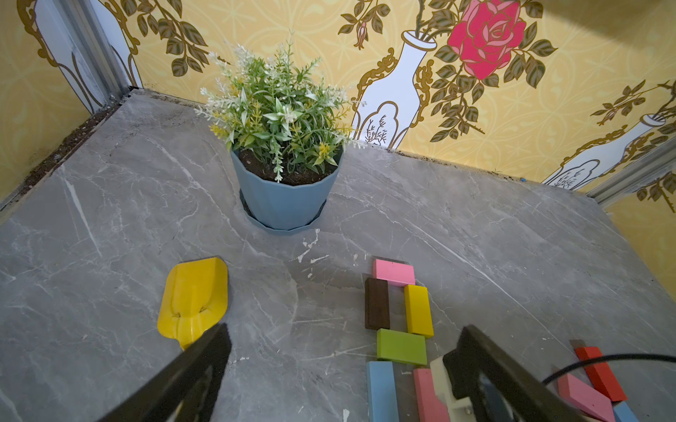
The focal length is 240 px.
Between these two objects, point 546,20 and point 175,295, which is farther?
point 546,20

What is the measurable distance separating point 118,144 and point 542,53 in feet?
2.382

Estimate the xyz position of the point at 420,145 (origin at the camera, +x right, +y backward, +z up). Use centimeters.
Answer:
(19.2, -56.6, 13.0)

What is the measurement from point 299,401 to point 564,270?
52.0 centimetres

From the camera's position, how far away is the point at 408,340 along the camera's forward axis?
295mm

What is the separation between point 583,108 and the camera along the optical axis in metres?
0.495

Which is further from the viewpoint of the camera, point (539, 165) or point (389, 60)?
point (539, 165)

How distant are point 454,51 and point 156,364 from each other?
0.588 meters

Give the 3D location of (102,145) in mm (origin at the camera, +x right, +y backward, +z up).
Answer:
(-362, -360, 83)

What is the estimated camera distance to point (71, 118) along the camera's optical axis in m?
0.397

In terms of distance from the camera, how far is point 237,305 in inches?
11.18

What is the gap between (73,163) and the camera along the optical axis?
333mm

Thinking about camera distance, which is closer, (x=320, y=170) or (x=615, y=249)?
(x=320, y=170)

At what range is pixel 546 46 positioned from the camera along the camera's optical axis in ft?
1.351

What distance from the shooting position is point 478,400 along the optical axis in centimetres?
8.3

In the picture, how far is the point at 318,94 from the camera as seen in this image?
0.245 meters

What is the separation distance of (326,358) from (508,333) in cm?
27.2

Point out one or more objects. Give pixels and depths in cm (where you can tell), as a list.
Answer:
- yellow scoop [193,298]: 25.5 cm
- potted plant [285,146]
